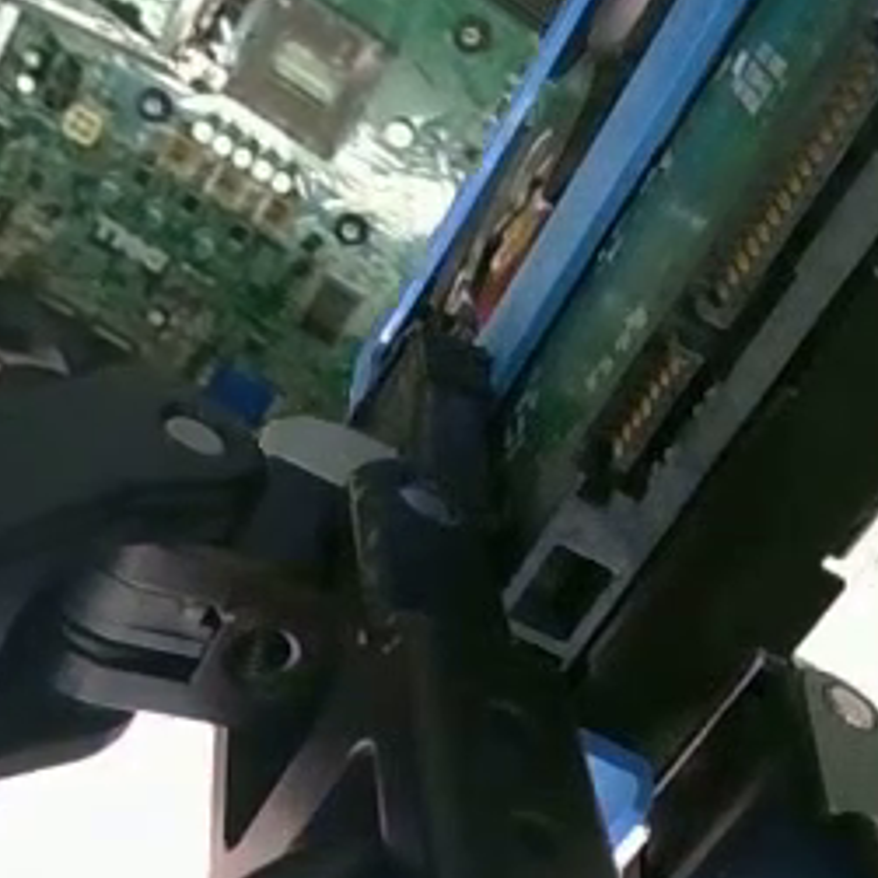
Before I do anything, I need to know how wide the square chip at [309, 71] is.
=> I'd put it at 4.2 centimetres.
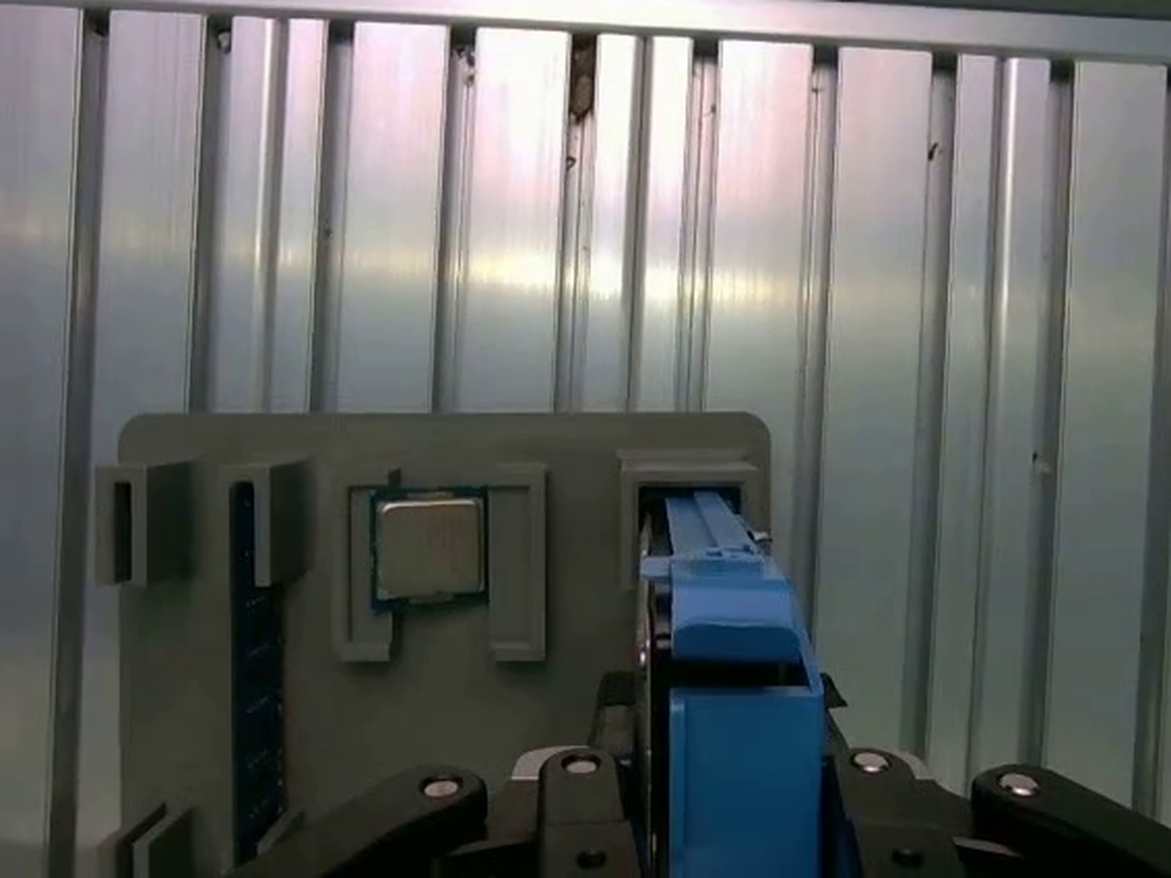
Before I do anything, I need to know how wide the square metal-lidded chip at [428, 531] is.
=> I'd put it at 3.1 centimetres.
